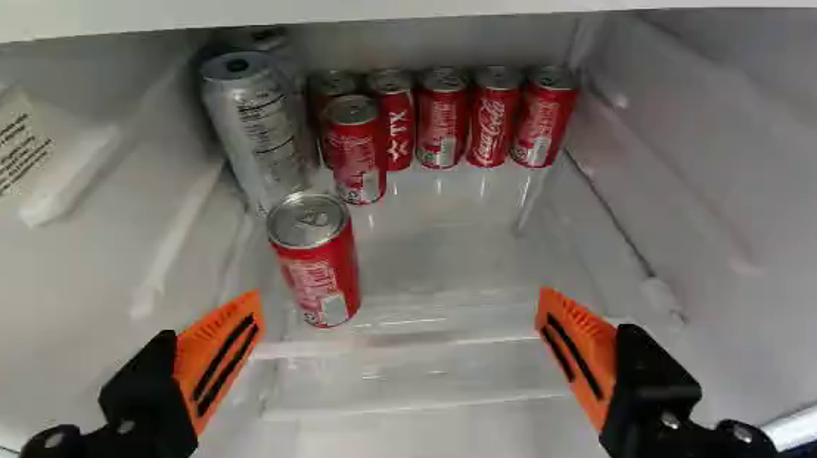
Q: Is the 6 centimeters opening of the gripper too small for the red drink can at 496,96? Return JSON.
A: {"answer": false}
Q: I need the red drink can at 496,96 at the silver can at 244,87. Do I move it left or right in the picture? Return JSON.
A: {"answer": "left"}
